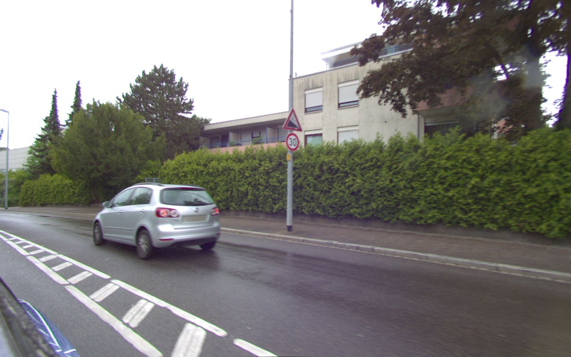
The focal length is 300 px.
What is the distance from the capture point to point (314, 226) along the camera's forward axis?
1067cm

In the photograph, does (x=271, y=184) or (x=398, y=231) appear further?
(x=271, y=184)

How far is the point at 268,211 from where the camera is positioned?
12562 mm

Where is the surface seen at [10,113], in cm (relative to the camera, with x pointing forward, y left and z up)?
(3161, 2881, 659)

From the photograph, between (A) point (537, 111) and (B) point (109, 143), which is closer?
(A) point (537, 111)

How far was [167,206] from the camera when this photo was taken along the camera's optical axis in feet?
18.9

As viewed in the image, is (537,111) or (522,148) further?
(537,111)

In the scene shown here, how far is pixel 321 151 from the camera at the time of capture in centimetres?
1142

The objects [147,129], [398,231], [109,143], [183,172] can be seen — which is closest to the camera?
[398,231]

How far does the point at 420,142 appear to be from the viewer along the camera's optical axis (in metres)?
8.88

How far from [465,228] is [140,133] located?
69.9ft

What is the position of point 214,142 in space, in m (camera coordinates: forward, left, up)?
(32.71, 7.38, 3.81)

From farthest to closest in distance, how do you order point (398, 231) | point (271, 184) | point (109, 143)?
point (109, 143) > point (271, 184) > point (398, 231)

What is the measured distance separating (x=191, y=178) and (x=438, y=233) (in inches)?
470

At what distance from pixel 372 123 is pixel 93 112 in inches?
704

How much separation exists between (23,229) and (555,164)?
56.9ft

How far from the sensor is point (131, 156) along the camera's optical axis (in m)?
19.4

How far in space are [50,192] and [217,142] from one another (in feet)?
57.2

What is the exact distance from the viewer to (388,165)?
30.4 ft

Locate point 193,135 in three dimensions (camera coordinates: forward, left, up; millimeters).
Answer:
(28215, 8310, 3863)

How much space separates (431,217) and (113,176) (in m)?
21.3

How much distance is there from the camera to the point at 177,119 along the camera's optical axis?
29.1 m

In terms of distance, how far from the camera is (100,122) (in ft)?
65.1
